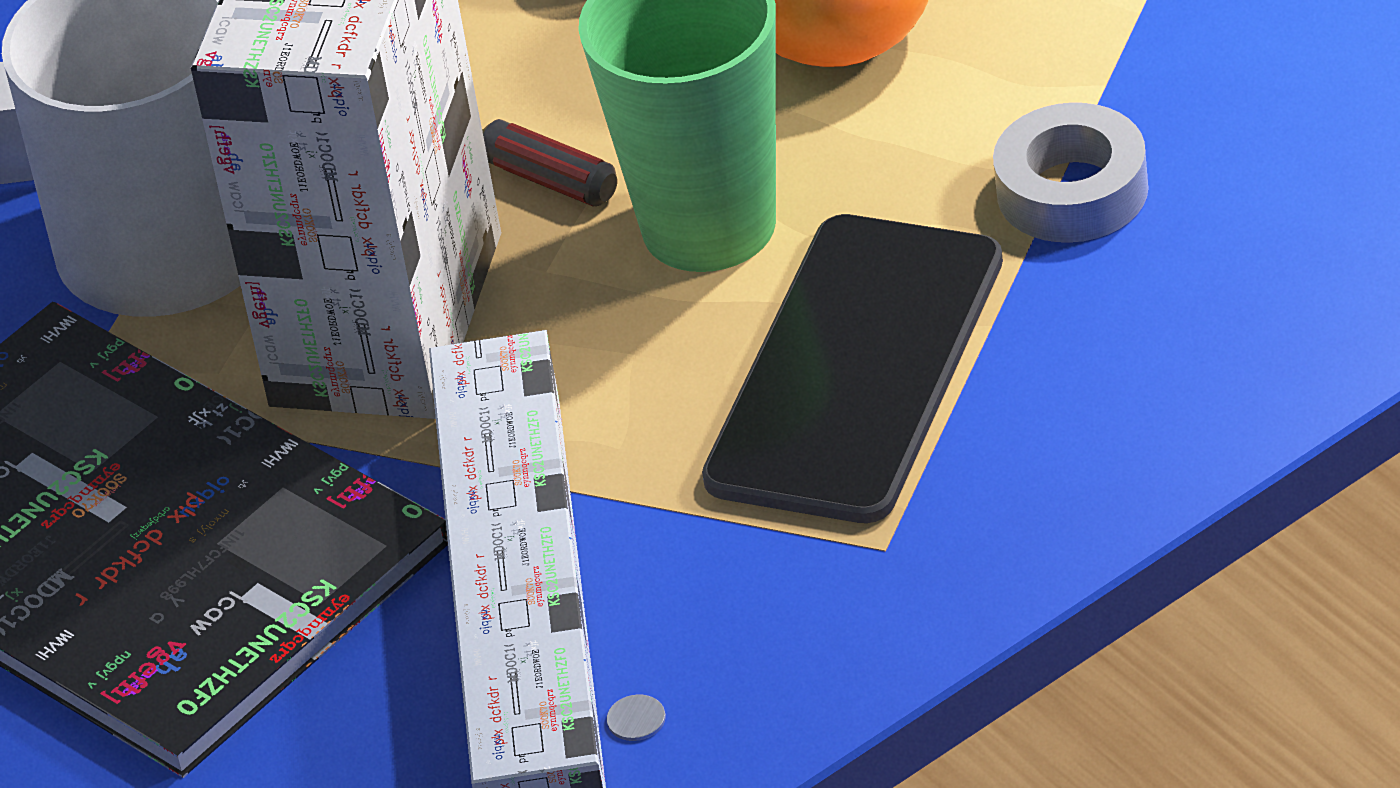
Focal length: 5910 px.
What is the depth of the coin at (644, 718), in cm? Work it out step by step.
Real span ~ 2.0 cm
Edges: (607, 718), (664, 718)
Apparent span = 664 - 607 = 57 px
Distance from the camera = focal length * real span / apparent span = 5910 * 2.0 / 57 = 207.4 cm
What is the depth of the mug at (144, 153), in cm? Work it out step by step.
Real span ~ 6.9 cm
Edges: (29, 163), (208, 149)
Apparent span = sqrt((208 - 29)**2 + (163 - 149)**2) = 180 px
Distance from the camera = focal length * real span / apparent span = 5910 * 6.9 / 180 = 226.6 cm
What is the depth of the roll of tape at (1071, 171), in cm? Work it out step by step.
Real span ~ 5.6 cm
Edges: (995, 179), (1146, 165)
Apparent span = sqrt((1146 - 995)**2 + (179 - 165)**2) = 152 px
Distance from the camera = focal length * real span / apparent span = 5910 * 5.6 / 152 = 217.7 cm
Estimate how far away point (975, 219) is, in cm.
220.4
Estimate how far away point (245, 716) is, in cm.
206.3
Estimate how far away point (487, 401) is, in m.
2.111
